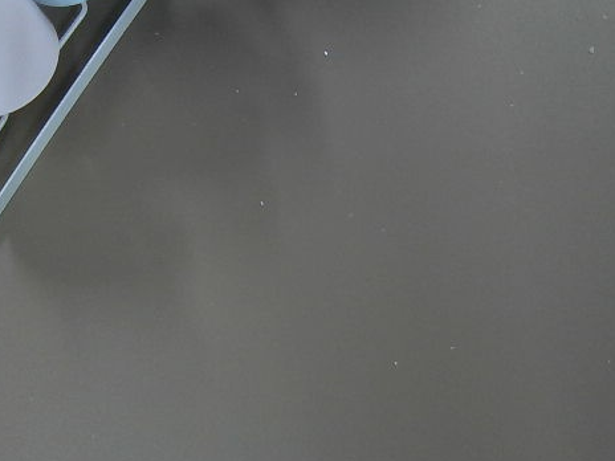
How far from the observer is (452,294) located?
0.409 metres

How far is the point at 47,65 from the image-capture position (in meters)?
0.337

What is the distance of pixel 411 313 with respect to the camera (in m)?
0.409

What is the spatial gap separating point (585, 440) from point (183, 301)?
282 mm

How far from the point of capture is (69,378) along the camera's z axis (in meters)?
0.408

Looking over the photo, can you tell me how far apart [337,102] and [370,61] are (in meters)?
0.036

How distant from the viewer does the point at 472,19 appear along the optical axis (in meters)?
0.423

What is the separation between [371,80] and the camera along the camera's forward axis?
1.381 feet

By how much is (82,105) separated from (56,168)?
46 millimetres

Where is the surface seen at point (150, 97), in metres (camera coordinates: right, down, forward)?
(-0.106, -0.090, 0.422)

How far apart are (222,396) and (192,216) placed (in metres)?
0.121

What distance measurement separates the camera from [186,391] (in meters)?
0.407

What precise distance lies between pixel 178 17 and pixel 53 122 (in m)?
0.109

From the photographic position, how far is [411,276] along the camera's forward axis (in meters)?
0.411

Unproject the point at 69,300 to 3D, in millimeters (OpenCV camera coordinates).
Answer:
(-158, 46, 412)

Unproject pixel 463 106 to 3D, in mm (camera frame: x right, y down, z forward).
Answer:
(106, -84, 419)

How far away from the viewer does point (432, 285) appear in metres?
0.410

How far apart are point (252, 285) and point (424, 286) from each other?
0.115 meters
